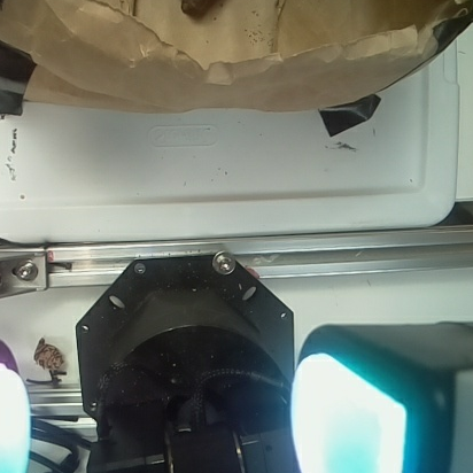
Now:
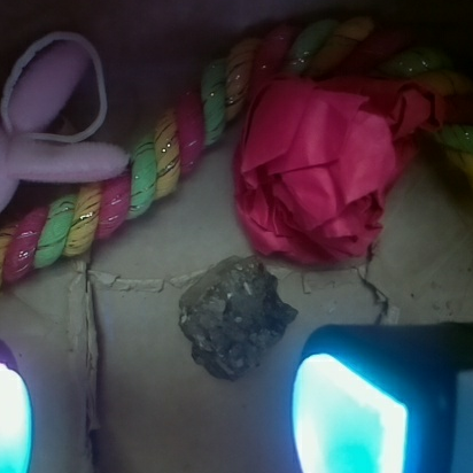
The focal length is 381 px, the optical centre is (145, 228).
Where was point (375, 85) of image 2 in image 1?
out of view
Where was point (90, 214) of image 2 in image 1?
out of view
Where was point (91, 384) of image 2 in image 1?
[129, 11]
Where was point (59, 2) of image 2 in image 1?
out of view
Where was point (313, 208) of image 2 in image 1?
out of view
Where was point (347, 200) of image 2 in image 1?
out of view
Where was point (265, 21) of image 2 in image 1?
out of view
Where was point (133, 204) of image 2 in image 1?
out of view
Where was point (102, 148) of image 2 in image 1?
out of view
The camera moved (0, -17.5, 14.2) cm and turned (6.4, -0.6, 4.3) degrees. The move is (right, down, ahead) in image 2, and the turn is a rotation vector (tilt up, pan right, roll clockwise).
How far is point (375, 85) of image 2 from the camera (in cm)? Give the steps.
In image 1: out of view, so can't triangulate
Depth ≈ 9.6 cm
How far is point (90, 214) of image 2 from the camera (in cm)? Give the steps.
In image 1: out of view, so can't triangulate
Depth ≈ 11.4 cm
